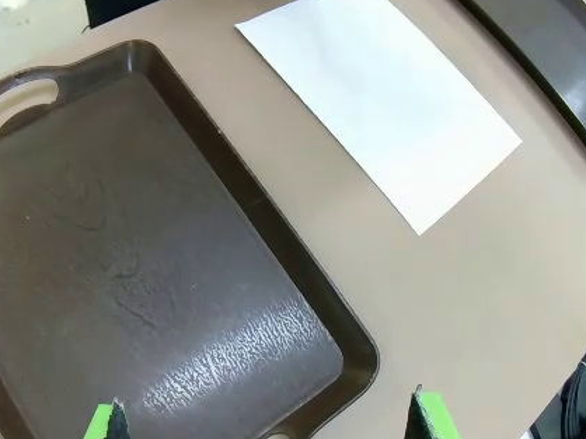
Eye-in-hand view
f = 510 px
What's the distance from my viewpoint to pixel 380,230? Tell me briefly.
The camera's distance to pixel 380,230 comes out to 476 mm.
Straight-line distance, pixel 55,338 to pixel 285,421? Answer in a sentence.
The segment joining pixel 55,338 and pixel 285,421 has a length of 195 mm.
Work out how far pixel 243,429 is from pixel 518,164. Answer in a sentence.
Measured point to point, pixel 243,429 and pixel 518,164 are 426 mm apart.
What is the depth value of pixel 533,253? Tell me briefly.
The distance from the camera to pixel 533,253 is 516 mm.
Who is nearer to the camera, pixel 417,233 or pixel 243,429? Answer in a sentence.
Between pixel 243,429 and pixel 417,233, the nearer to the camera turns out to be pixel 243,429.
